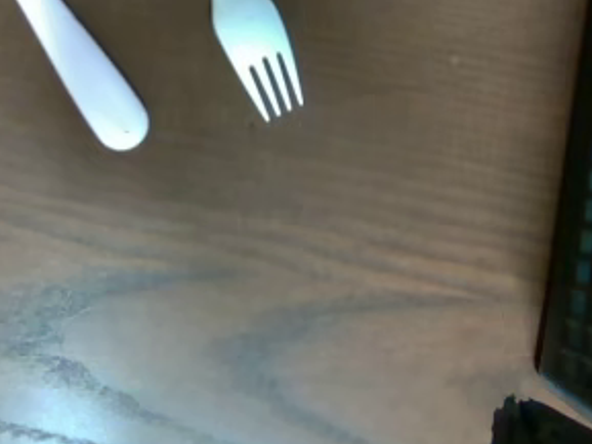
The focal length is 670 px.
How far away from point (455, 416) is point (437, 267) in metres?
0.064

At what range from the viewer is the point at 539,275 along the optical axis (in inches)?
11.97

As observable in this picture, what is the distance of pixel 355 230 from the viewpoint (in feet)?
0.936

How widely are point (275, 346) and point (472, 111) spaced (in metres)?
0.129

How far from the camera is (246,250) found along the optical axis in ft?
0.903

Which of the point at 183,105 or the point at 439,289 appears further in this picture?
the point at 439,289

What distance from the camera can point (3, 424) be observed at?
25.5 centimetres

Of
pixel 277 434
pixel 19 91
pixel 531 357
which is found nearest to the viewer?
pixel 19 91

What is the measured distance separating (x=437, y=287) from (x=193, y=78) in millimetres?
134

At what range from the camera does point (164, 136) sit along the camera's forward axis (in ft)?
0.873

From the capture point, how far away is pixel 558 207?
11.93 inches

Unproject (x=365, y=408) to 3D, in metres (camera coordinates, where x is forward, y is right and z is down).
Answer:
(0.289, 0.028, 0.078)

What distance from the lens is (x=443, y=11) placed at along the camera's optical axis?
0.955 feet

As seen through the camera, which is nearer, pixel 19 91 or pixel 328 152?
pixel 19 91

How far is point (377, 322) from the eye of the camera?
0.289 meters

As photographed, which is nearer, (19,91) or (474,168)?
(19,91)

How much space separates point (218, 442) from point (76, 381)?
0.064 meters

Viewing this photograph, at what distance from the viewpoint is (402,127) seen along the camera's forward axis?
11.36 inches

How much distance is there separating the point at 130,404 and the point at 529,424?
8.06 inches

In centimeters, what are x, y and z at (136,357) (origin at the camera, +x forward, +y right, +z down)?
(26.7, -6.5, 5.5)

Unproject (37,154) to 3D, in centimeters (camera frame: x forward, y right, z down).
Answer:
(25.5, -10.4, -2.7)

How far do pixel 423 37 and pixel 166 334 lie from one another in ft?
0.535

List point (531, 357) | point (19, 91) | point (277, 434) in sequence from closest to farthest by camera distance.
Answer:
point (19, 91) < point (277, 434) < point (531, 357)
